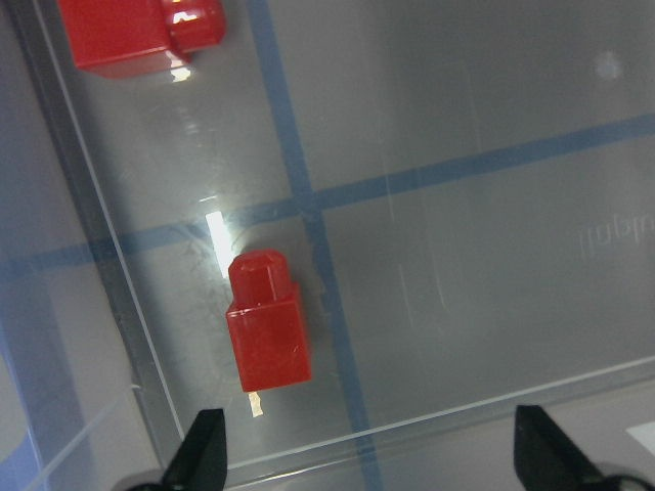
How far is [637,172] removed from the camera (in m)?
0.236

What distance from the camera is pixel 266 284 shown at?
0.202 meters

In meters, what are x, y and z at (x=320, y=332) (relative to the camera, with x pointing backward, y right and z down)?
(-0.243, -0.005, 0.044)

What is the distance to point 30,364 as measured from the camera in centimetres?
18.1

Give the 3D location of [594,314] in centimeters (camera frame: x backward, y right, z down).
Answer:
(-24.9, 13.9, 3.5)

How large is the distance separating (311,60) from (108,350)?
0.560 feet

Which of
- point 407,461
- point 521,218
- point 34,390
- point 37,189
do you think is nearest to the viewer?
point 34,390

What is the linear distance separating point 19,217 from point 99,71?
0.067 metres

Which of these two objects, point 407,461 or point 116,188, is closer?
point 116,188

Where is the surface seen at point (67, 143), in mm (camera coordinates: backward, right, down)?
(-218, -121, -48)

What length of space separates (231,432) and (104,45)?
19.1 cm

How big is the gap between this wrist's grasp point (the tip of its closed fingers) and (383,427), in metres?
0.104

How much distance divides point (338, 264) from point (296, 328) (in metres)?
0.048

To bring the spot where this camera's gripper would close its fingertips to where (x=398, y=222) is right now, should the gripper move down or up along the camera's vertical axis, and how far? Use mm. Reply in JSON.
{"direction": "up", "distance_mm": 70}

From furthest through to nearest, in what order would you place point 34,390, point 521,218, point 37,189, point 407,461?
point 407,461 > point 521,218 > point 37,189 > point 34,390

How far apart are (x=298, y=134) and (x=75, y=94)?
0.335 ft

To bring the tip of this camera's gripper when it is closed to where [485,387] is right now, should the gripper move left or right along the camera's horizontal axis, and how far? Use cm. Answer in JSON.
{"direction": "right", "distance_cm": 7.1}

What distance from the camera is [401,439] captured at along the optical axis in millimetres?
257

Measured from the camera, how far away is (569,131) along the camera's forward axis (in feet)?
0.755

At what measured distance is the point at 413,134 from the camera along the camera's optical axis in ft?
0.743

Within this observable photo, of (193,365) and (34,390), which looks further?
(193,365)

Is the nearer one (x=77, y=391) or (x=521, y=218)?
(x=77, y=391)

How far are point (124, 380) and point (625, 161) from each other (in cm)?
27.3

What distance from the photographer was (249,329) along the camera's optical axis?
7.86 inches

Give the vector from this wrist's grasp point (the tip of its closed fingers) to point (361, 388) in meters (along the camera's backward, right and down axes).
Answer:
(-0.090, 0.004, 0.017)

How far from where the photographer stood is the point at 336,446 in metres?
0.256

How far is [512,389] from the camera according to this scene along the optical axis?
0.838ft
